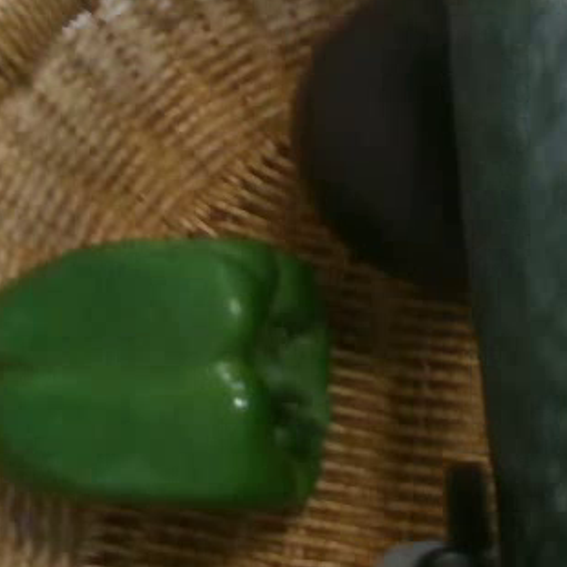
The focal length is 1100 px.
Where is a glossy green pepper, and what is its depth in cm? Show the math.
Location: (158, 374)
Edge pixels: (148, 504), (155, 241)
Size in the image = √((155 − 148)² + (504 − 241)²) = 263 px
Physical size ≈ 6.1 cm
Depth = focal length × physical size ÷ size in the image = 1100 × 6.1 ÷ 263 = 25.5 cm
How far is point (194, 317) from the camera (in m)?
0.253
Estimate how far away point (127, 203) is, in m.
0.310
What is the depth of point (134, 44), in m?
0.300
